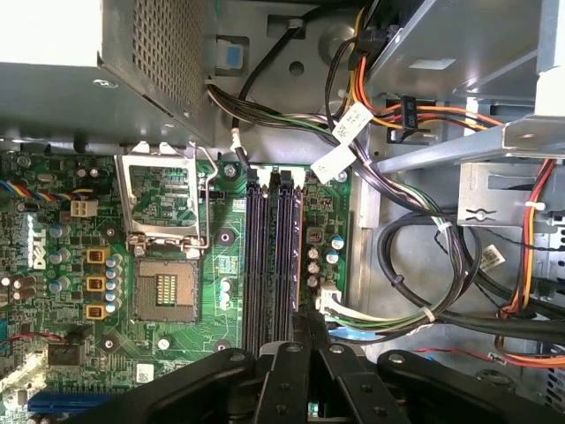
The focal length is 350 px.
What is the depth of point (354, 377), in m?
0.10
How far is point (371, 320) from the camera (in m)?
0.19
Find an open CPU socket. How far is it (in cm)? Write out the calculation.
Location: (166, 292)
Opposite edges: (135, 289), (197, 292)
Size in the image = sqrt((197 - 135)^2 + (292 - 289)^2) = 62 px
Real size ≈ 4.1 cm
Depth = focal length * real size / size in the image = 350 * 4.1 / 62 = 23.1 cm
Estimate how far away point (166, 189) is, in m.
0.23
